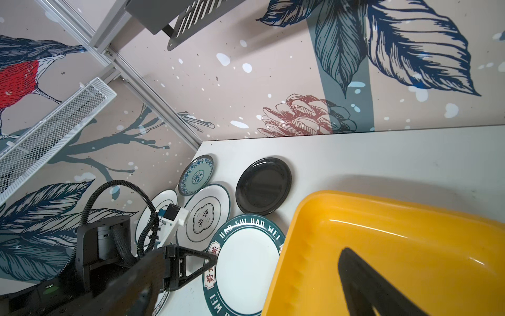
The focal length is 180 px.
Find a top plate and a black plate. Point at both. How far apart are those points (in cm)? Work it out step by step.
Top plate: at (197, 173), depth ≈ 62.0 cm
Black plate: at (263, 186), depth ≈ 44.7 cm
Gap across the image ≈ 22.1 cm
Depth gap = 62.0 − 44.7 = 17.3 cm
Straight-line distance = √(gap across the image² + depth gap²) = √(22.1² + 17.3²) = 28.1 cm
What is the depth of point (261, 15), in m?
0.321
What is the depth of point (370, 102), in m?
0.361
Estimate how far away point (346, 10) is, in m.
0.271
